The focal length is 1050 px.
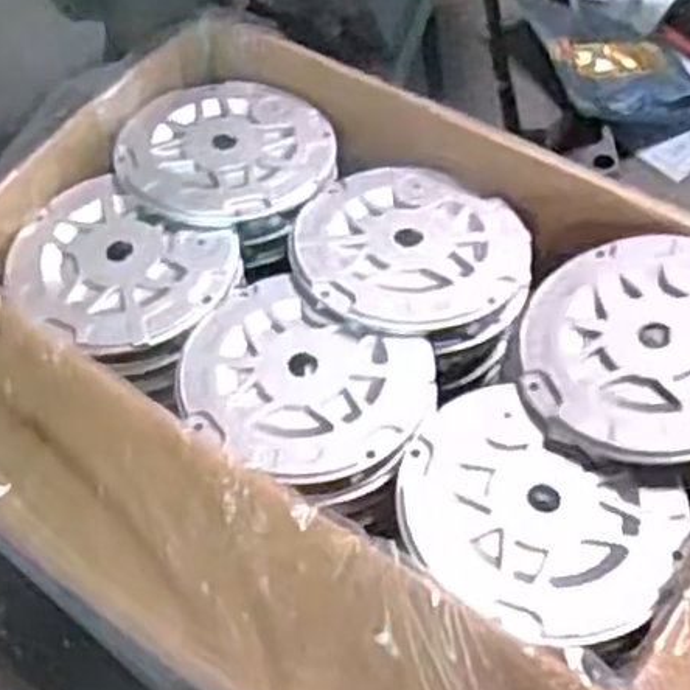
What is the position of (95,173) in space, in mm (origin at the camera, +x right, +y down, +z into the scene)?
(-159, -110, 661)

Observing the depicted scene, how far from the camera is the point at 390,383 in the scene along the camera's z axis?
22.23 inches

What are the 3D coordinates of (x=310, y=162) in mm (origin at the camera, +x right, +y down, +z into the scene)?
(-22, -113, 647)

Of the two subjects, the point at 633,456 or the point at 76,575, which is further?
the point at 76,575

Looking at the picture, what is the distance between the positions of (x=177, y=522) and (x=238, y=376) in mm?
91

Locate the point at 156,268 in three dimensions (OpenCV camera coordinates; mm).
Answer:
(-110, -45, 605)

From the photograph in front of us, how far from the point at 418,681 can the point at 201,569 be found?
120 mm

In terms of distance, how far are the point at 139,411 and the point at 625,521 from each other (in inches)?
9.58

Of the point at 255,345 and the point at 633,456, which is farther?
the point at 255,345

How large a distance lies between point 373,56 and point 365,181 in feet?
0.59

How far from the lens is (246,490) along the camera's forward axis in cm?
49.9

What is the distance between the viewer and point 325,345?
1.902ft

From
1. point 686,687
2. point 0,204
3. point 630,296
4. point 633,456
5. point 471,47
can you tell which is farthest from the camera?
point 471,47

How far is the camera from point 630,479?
523 millimetres

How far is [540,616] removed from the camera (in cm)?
48.7

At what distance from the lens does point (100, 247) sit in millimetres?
621

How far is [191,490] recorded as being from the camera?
51.4cm

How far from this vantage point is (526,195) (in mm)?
623

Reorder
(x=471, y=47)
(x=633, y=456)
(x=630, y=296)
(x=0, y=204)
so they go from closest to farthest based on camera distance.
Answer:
(x=633, y=456)
(x=630, y=296)
(x=0, y=204)
(x=471, y=47)

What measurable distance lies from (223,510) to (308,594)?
5.7cm

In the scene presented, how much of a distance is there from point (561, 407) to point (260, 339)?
169 millimetres

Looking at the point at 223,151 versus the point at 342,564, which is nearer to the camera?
the point at 342,564

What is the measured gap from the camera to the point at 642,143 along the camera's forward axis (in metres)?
0.93
